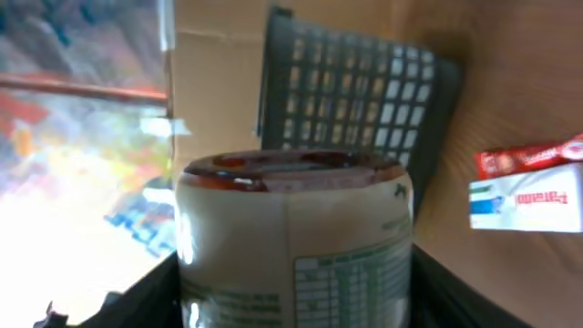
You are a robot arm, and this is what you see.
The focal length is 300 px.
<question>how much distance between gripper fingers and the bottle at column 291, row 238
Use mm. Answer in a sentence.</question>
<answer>Measured from the fingertips, the bottle at column 291, row 238 is 39 millimeters away.</answer>
